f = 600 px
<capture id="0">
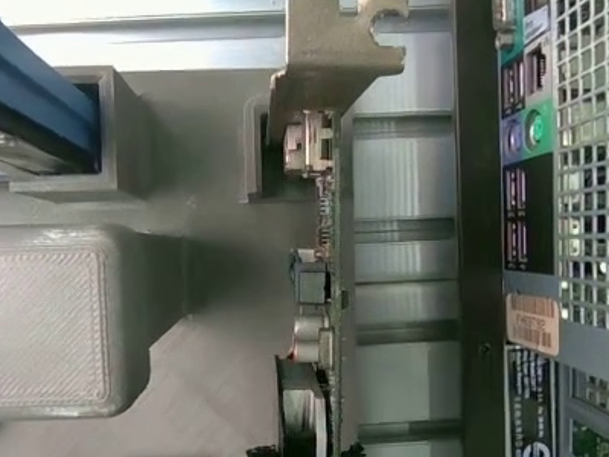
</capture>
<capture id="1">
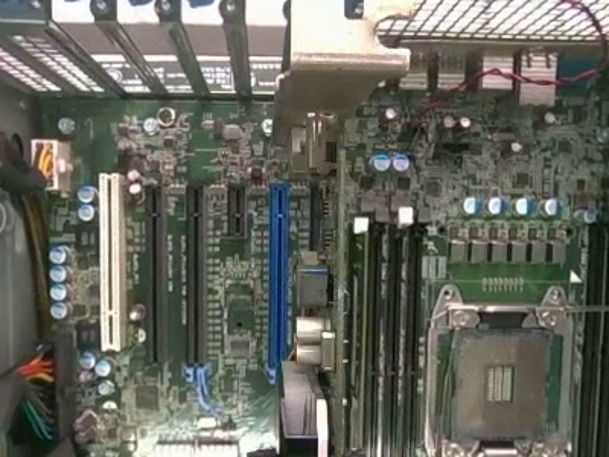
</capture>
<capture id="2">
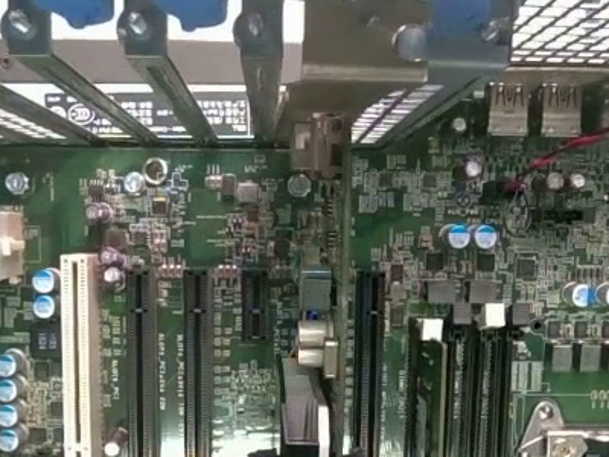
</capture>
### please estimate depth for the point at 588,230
About 22.1 cm

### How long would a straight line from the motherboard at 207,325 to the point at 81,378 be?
About 4.7 cm

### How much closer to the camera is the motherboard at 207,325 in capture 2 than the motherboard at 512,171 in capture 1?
9.8 cm

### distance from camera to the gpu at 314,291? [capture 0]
About 14.7 cm

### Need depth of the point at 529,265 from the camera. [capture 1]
About 31.1 cm

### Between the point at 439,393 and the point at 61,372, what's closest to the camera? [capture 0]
The point at 61,372

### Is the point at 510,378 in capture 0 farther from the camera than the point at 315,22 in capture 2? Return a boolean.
True

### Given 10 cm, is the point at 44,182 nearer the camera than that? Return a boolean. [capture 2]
False

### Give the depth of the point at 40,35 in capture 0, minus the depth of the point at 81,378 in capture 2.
3.0 cm

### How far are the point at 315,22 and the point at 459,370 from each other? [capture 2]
About 14.9 cm

